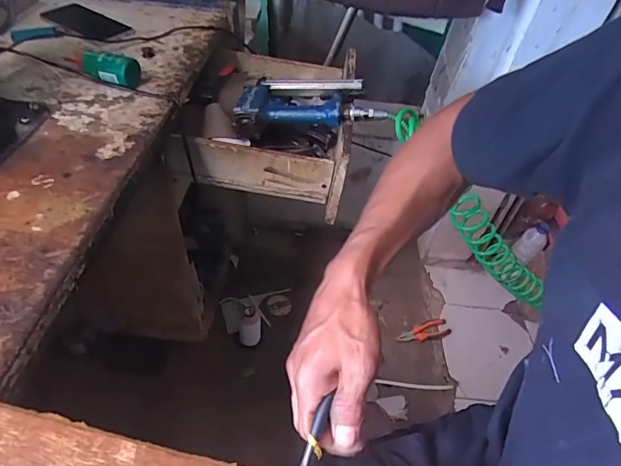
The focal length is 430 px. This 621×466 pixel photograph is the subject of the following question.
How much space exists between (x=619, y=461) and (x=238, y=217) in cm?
119.7

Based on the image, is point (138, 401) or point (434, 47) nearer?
point (138, 401)

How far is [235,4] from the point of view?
893mm

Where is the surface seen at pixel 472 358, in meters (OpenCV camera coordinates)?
(0.451, 0.350, 1.191)

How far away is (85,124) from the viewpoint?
1.867 feet

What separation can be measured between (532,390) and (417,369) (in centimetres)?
87.5

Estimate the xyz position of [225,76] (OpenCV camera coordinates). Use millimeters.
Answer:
(-169, -312, 853)

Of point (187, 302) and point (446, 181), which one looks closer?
point (446, 181)

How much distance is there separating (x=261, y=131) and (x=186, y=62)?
168mm

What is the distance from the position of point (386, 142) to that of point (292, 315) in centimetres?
57.6

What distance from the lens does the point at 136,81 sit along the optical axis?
0.63 m

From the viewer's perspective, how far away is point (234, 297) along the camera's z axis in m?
1.23

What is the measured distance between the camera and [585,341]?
0.25 m

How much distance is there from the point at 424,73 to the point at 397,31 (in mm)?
208

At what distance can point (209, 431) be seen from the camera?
999 millimetres

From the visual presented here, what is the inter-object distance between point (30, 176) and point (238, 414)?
745 mm

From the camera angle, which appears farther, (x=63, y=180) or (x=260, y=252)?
(x=260, y=252)

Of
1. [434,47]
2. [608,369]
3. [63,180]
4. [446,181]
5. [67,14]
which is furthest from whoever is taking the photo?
[434,47]

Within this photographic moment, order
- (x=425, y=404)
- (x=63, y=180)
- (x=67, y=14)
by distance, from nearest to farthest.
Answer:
(x=63, y=180), (x=67, y=14), (x=425, y=404)

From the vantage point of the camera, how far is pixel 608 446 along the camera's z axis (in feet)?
0.72

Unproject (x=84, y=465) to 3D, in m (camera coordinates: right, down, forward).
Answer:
(-0.159, 0.163, 0.301)

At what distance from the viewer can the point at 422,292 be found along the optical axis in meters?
1.34

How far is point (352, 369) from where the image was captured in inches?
12.70
